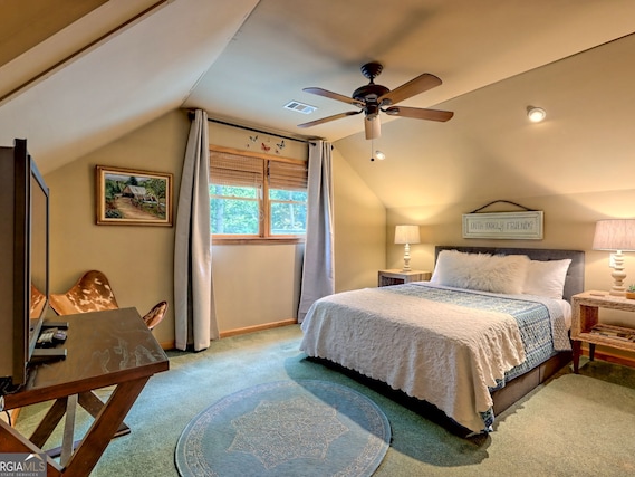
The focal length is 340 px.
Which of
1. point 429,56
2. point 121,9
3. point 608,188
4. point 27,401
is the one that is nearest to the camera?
point 27,401

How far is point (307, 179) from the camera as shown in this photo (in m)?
4.56

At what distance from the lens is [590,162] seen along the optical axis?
9.77ft

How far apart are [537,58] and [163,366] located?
2933 mm

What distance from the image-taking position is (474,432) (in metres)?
1.97

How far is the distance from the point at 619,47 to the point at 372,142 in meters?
2.53

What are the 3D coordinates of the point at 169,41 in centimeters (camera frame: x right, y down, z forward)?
(-79, -105, 185)

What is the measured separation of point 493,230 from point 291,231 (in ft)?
8.26

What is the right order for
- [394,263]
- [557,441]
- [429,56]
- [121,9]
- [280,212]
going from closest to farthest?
[121,9] < [557,441] < [429,56] < [280,212] < [394,263]

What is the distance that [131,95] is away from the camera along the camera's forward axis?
7.64 feet

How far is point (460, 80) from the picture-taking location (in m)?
2.73

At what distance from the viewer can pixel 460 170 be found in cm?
392

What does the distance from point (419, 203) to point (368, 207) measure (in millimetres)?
773

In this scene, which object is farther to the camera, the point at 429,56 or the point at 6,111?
the point at 429,56

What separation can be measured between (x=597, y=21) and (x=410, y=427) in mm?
2666

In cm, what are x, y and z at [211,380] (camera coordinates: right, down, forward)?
(-87, 117, 284)

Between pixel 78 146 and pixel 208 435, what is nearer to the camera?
pixel 208 435

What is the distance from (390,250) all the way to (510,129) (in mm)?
2683

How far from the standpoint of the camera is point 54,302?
2.72 metres

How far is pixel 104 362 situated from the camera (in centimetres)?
116

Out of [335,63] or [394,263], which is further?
[394,263]

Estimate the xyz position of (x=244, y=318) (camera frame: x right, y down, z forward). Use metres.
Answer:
(-0.87, 0.97, 4.13)

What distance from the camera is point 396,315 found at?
2.53m
